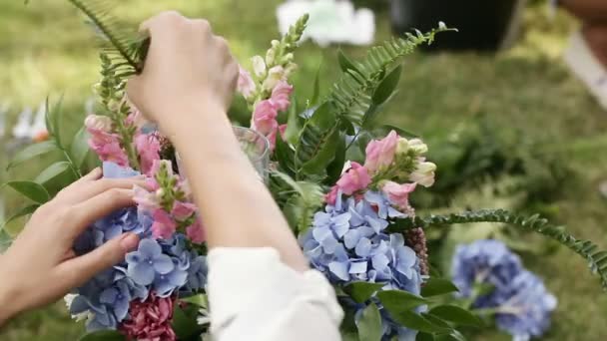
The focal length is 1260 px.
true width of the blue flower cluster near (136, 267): 4.7 inches
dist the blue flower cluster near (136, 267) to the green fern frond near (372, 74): 10.5 inches
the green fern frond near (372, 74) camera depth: 43.3 inches
